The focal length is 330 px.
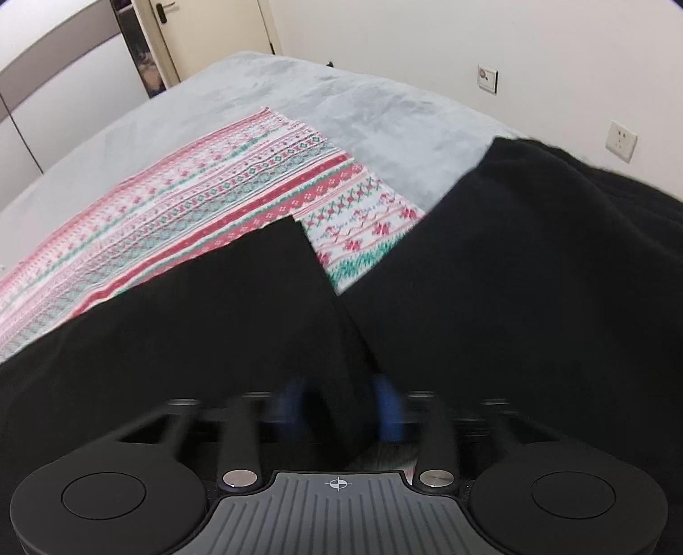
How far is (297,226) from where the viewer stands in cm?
29.1

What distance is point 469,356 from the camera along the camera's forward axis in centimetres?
16.4

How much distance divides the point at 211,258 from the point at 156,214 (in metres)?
0.162

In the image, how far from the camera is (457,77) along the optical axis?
1064 mm

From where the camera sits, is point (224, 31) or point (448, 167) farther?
point (224, 31)

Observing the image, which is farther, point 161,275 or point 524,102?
point 524,102

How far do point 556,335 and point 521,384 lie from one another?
3.4 cm

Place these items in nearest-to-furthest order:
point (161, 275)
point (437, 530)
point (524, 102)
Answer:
1. point (437, 530)
2. point (161, 275)
3. point (524, 102)

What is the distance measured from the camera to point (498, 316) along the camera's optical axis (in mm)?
168

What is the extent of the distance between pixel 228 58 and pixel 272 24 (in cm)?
131.6

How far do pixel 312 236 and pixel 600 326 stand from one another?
229mm

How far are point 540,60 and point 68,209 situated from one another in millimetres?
1288

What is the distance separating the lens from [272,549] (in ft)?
0.122

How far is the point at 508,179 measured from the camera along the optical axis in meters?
0.221

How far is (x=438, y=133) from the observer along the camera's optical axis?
14.31 inches

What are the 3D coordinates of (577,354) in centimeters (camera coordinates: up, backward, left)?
(-3.8, -14.1, -12.5)

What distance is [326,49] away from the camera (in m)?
1.691

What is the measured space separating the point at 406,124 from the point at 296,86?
326 mm

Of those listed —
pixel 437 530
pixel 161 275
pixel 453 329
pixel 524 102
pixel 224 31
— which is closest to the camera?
pixel 437 530

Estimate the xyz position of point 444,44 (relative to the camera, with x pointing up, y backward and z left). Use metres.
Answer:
(0.892, -0.996, -0.385)

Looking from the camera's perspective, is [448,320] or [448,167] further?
[448,167]

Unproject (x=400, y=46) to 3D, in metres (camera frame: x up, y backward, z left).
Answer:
(1.030, -1.201, -0.257)

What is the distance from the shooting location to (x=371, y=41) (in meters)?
1.328
